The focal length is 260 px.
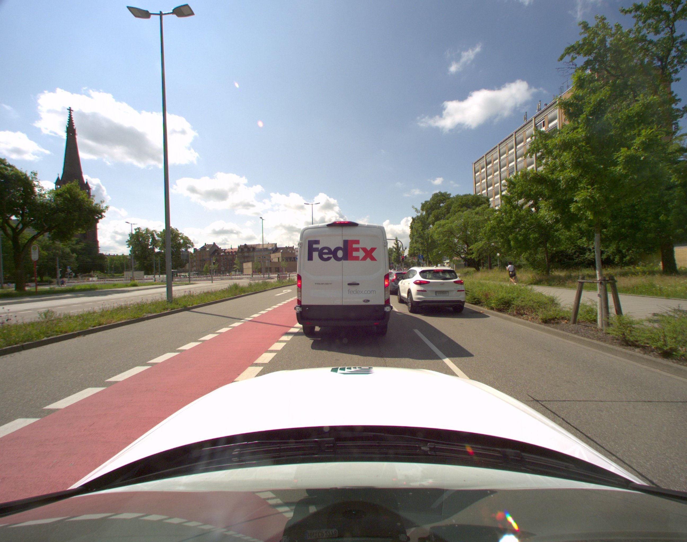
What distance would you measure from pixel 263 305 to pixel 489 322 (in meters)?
8.75

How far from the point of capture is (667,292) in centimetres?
948

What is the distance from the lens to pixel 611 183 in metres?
5.19

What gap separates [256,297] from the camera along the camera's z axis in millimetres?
14377

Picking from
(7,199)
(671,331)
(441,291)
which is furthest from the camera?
(7,199)

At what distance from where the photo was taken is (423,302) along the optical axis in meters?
8.54

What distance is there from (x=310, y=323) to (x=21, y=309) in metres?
18.1

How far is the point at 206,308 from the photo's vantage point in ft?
34.6

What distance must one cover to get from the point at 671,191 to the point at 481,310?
11901mm

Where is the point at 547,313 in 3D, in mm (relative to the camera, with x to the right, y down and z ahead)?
(5157, 1124, 6651)

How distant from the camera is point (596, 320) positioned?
19.2 feet

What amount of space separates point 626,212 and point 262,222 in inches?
2041

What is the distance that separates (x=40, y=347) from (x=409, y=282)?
9.64 meters

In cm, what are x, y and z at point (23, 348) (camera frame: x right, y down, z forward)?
(-645, 155, 510)

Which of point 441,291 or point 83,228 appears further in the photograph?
point 83,228

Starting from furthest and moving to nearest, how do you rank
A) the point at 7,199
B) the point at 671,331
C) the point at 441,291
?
1. the point at 7,199
2. the point at 441,291
3. the point at 671,331

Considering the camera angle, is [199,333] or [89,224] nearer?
[199,333]

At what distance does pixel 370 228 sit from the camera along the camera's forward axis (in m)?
5.44

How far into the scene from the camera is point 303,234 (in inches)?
216

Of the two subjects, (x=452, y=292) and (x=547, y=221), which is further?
(x=452, y=292)

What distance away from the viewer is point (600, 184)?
569cm

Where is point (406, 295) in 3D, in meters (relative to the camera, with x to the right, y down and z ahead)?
(2.27, 1.01, 10.00)

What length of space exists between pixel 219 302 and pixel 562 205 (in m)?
13.2
